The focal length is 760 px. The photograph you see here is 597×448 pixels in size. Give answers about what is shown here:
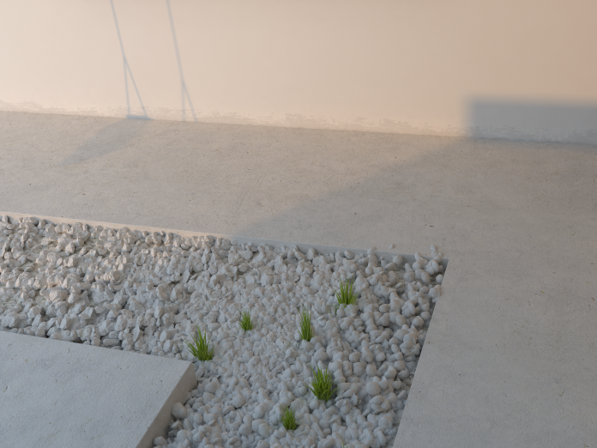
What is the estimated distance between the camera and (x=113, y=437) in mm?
2210

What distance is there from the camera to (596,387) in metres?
2.27

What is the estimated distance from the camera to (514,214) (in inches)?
124

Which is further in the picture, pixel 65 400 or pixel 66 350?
pixel 66 350

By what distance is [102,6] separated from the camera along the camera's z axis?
4107 mm

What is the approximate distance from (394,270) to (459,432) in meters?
0.92

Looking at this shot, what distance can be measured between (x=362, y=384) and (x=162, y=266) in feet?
3.60

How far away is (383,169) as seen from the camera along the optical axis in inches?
142

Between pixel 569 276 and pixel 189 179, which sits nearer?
pixel 569 276

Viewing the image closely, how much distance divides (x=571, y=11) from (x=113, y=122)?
2514 millimetres

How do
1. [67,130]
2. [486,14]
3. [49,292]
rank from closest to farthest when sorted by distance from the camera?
1. [49,292]
2. [486,14]
3. [67,130]

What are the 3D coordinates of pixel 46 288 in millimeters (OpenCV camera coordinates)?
(-1026, 265, 3092)

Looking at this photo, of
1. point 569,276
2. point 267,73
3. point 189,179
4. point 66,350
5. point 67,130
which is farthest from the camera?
point 67,130

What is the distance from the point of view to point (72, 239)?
11.2 ft

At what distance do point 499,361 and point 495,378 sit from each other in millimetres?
79

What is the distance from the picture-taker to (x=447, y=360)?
2438mm

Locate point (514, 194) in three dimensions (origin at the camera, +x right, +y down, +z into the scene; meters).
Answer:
(0.94, -0.13, 3.30)

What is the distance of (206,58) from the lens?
4067 mm

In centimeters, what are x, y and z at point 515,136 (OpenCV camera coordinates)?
(107, -43, 373)

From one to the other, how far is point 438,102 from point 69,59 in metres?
2.09

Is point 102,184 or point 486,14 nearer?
point 486,14

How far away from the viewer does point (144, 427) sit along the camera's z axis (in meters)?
2.23

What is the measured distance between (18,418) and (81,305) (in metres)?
0.65
